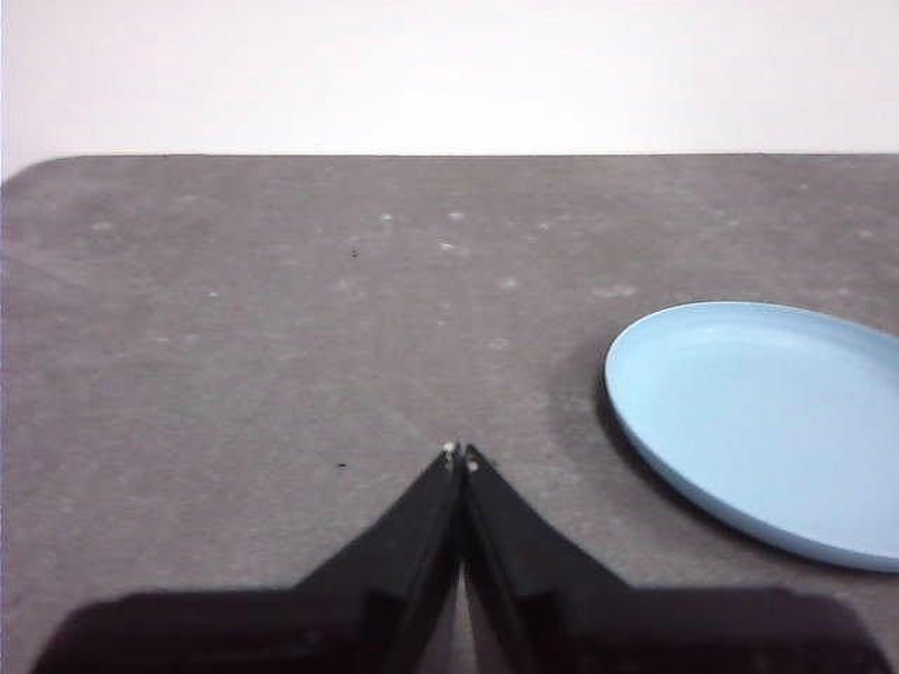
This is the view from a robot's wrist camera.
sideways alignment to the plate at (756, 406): 161 millimeters to the right.
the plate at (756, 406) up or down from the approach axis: Down.
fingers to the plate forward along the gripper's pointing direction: 199 millimeters.
